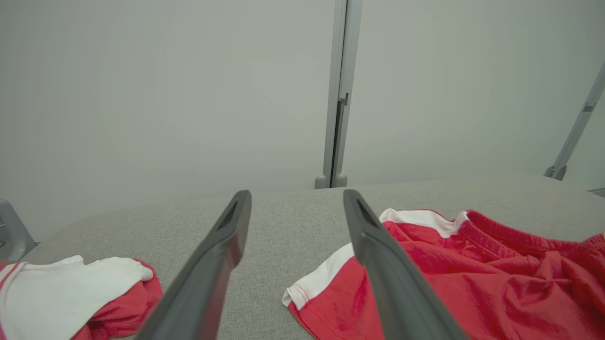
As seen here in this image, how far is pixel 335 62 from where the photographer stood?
2.097 ft

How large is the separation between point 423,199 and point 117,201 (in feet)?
2.743

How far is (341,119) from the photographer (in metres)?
0.721

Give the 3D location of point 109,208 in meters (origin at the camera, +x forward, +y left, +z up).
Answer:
(0.698, 0.599, -0.084)

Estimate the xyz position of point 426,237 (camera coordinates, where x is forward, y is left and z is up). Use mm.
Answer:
(287, -153, -70)

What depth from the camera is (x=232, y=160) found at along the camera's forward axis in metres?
0.710

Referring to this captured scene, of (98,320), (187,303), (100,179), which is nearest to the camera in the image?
(187,303)

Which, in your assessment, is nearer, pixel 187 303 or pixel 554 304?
pixel 187 303

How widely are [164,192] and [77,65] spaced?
0.382 metres

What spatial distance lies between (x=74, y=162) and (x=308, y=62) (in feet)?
2.323

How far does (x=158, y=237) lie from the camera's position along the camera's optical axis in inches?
12.50

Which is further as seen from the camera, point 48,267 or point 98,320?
point 48,267

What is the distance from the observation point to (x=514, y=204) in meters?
0.407

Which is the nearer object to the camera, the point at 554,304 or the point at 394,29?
the point at 554,304

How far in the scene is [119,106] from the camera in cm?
58.3

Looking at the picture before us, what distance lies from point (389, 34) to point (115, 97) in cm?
74.5

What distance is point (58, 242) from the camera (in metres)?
0.323

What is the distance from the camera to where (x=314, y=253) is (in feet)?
0.940

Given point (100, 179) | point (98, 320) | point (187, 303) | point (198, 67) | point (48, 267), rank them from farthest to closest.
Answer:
point (100, 179), point (198, 67), point (48, 267), point (98, 320), point (187, 303)

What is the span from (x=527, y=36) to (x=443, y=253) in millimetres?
898

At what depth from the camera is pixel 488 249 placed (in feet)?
0.842

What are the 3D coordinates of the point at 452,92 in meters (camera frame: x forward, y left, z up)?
(0.736, -0.482, 0.289)

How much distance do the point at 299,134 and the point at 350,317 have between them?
22.68 inches
